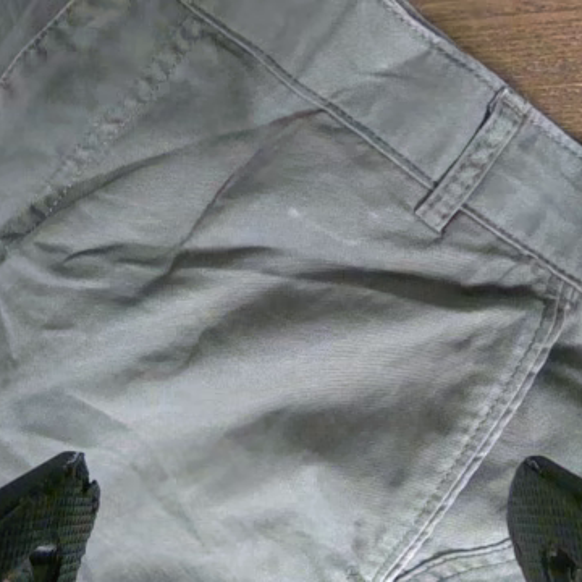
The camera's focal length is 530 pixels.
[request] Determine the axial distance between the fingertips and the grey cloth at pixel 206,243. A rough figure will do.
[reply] 12cm more.
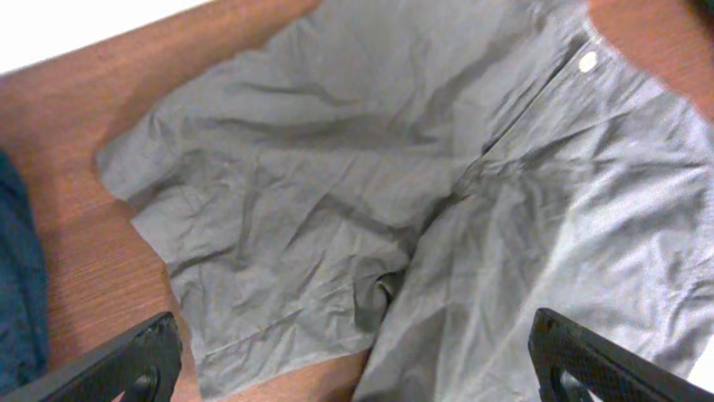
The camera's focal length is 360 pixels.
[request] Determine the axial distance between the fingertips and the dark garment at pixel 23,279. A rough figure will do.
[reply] 18cm more.
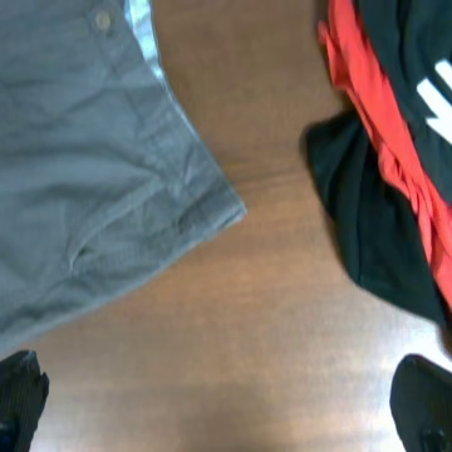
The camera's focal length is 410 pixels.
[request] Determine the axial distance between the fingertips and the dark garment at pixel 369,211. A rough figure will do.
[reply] 26cm more.
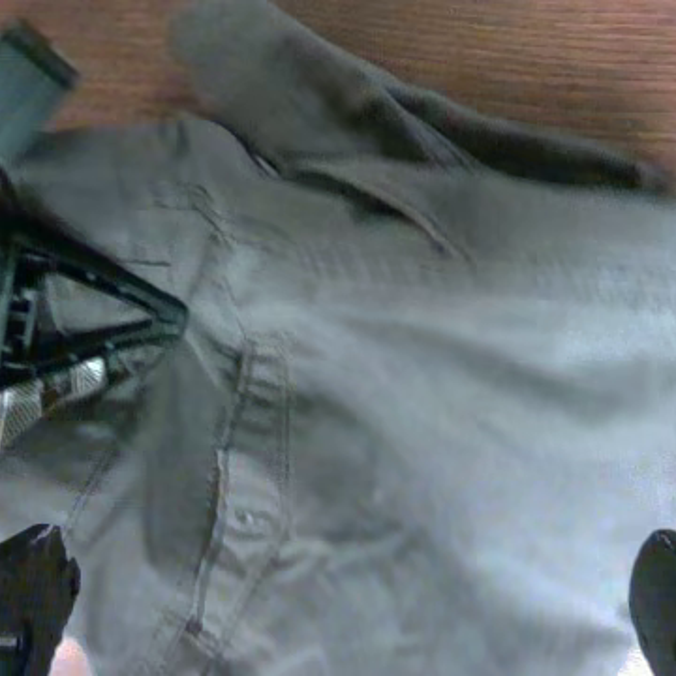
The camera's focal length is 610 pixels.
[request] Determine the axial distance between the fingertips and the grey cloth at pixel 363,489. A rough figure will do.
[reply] 14cm more.
